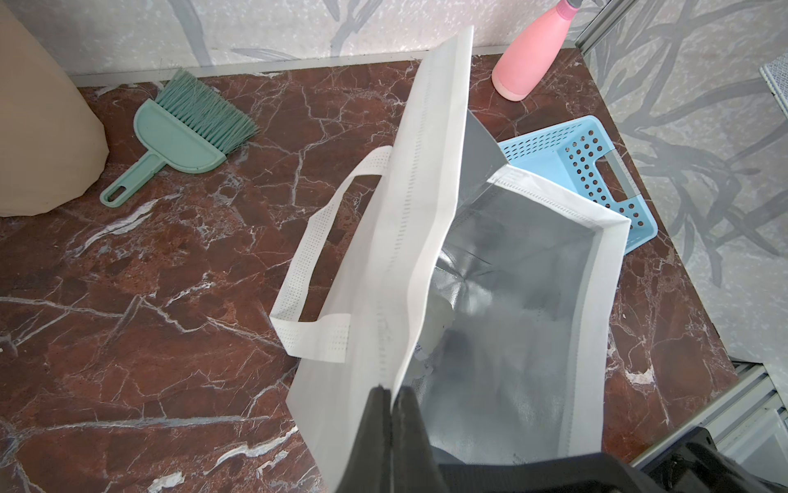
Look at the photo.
the loop handle at <306, 274> side-to-side offset from the gripper axis: 11.6 cm left
approach-axis distance from the fingertips to the loop handle at <306, 274>: 25.4 cm
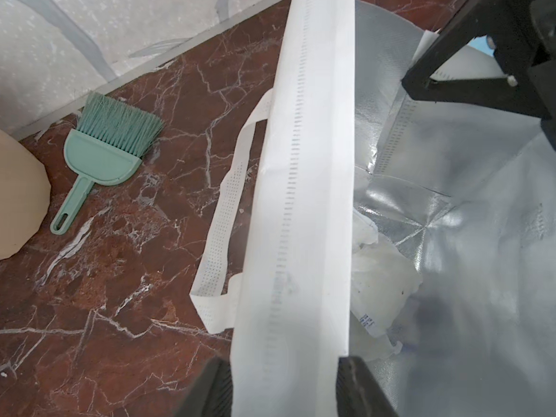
the ice pack at <381, 268> side-to-side offset from the gripper axis: 10.3 cm right
approach-axis distance from the fingertips to the ice pack at <381, 268>: 20.2 cm
